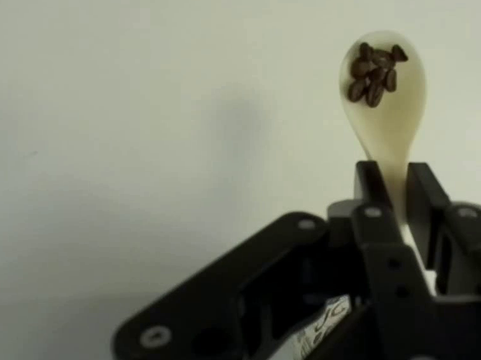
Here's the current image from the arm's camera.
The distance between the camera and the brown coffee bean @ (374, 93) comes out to 182 mm.
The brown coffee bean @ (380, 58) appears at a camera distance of 184 mm.
